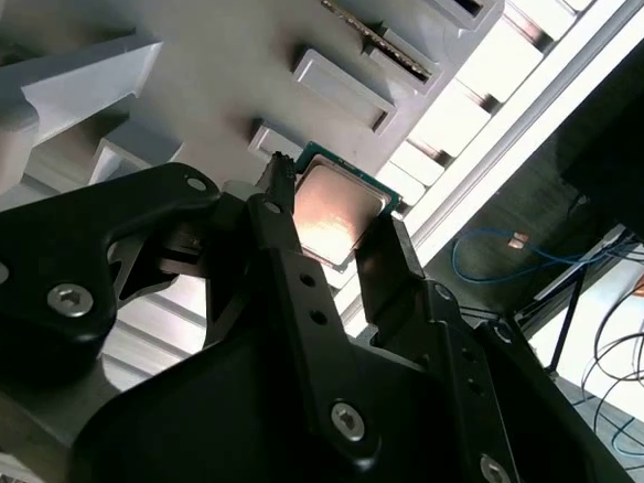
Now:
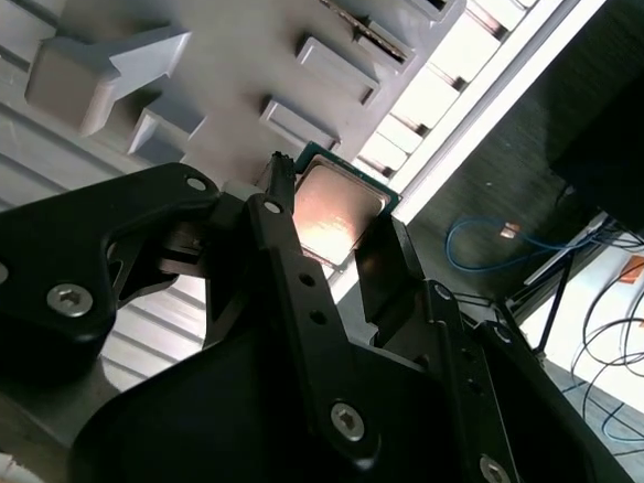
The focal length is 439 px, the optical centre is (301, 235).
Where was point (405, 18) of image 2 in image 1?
[427, 25]
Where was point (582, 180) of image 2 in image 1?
[597, 189]
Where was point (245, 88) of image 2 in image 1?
[230, 111]
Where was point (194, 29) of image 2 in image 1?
[166, 38]
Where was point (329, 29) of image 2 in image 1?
[333, 39]
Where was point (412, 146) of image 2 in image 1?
[432, 177]
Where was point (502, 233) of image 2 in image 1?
[510, 243]
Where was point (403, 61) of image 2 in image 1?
[425, 79]
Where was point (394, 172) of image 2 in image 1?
[409, 208]
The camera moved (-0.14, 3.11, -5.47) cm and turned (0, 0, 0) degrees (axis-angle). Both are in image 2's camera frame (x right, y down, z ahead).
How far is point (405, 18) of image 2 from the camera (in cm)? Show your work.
Match in image 1: (427, 25)
Lens distortion: small
Corrected for the turn = (427, 25) rotated by (0, 0, 0) degrees = (427, 25)
Disparity in x = 427 − 405 = 22 px
Pixels from centre = 427 − 301 = 126 px
Depth = (focal length × move right − pixels from centre × move ahead) / disparity = (439 × (-0.14) − 126 × (-5.47)) / 22 = (-61.46 − (-689.22)) / 22 = 627.76 / 22 = 28.5 cm
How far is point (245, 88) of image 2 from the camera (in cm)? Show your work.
Match in image 1: (230, 111)
Lens distortion: small
Corrected for the turn = (230, 111) rotated by (0, 0, 0) degrees = (230, 111)
Disparity in y = 111 − 88 = 23 px
Pixels from centre = 111 − 235 = -124 px
Depth = (focal length × move down − pixels from centre × move ahead) / disparity = (439 × 3.11 − (-124) × (-5.47)) / 23 = (1365.29 − 678.28) / 23 = 687.01 / 23 = 29.9 cm
